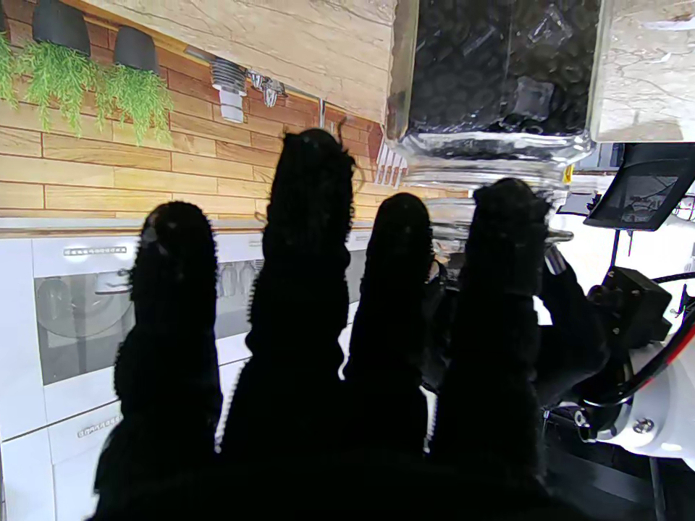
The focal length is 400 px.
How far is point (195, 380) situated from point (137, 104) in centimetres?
53.2

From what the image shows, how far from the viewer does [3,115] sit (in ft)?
1.306

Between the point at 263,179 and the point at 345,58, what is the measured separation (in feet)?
1.001

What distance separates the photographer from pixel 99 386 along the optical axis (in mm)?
489

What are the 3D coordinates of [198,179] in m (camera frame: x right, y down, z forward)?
(-0.223, -0.121, 0.584)

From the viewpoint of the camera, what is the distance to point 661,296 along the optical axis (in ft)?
0.750

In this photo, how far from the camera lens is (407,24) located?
21.0 centimetres

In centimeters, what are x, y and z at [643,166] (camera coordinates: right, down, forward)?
(105.2, -33.7, 141.5)

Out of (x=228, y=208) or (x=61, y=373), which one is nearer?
(x=61, y=373)

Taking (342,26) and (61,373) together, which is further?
(61,373)

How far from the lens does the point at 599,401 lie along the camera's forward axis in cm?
24.0

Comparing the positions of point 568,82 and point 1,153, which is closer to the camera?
point 568,82

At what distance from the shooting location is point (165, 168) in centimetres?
54.2

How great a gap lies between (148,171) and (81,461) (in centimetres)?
37.4

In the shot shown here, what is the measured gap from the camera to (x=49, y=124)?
431 millimetres

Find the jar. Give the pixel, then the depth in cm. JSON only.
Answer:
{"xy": [493, 71], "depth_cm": 18.7}

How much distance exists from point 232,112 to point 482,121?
0.528 metres

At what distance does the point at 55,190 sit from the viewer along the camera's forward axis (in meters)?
0.440
